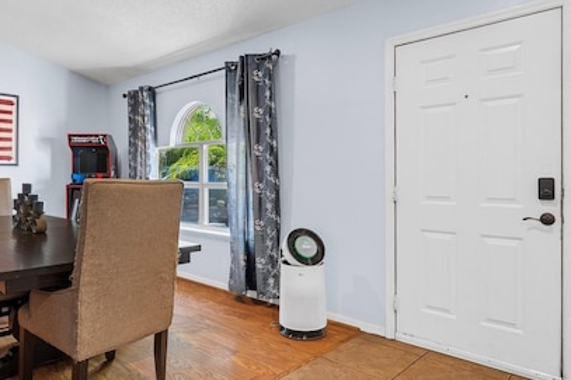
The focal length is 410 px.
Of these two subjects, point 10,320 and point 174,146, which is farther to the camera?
point 174,146

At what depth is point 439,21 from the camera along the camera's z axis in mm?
2736

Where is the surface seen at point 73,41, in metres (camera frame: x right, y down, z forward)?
(-2.31, -1.62, 4.11)

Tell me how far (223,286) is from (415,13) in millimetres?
2907

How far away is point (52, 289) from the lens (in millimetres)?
1920

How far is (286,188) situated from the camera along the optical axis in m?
3.52

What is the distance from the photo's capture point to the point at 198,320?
3177 millimetres

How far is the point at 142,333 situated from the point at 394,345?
174 cm

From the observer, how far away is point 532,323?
2.51 meters

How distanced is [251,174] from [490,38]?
197 centimetres

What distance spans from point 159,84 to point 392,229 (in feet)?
10.4

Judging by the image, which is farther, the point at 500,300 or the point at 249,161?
the point at 249,161

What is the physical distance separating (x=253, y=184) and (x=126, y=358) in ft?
5.64

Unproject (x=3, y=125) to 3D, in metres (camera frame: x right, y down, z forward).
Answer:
(-3.31, -0.76, 4.36)

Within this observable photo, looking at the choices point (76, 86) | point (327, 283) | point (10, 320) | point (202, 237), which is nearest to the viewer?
point (10, 320)

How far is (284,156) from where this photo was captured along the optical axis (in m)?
3.53

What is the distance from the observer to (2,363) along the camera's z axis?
2.09m

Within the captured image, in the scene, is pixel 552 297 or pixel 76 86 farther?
pixel 76 86

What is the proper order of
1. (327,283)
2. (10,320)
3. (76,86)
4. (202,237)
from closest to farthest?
1. (10,320)
2. (327,283)
3. (202,237)
4. (76,86)

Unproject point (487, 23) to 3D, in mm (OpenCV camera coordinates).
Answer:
(1176, -995, 2573)

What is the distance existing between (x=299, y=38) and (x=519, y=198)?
1.98 meters

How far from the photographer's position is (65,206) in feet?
16.5

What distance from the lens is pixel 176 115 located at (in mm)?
4540
